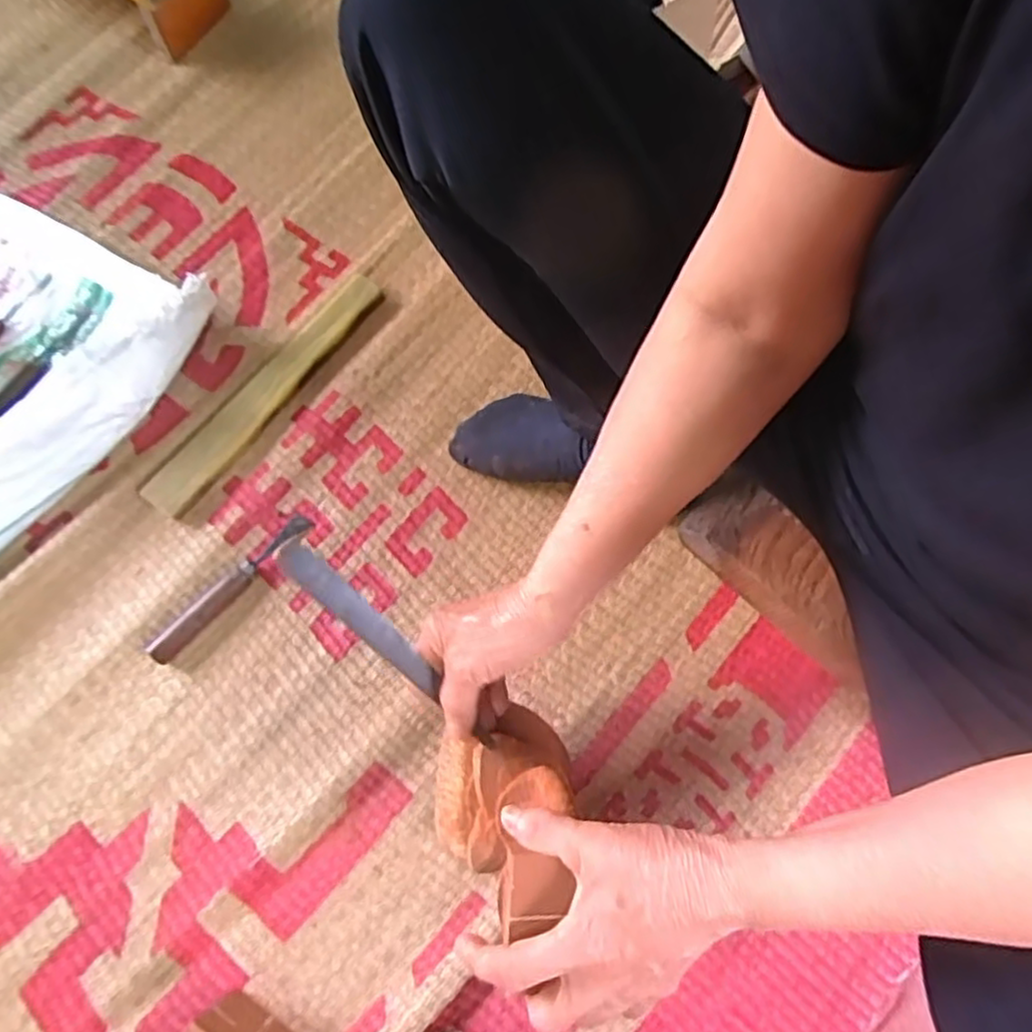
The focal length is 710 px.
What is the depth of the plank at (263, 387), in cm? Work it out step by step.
Edges: (374, 282), (155, 509)
Physical size ~ 29.2 cm
Size in pixels = sqrt((374 - 155)**2 + (509 - 282)**2) = 315 px
Distance = focal length * physical size / size in pixels = 710 * 29.2 / 315 = 65.8 cm
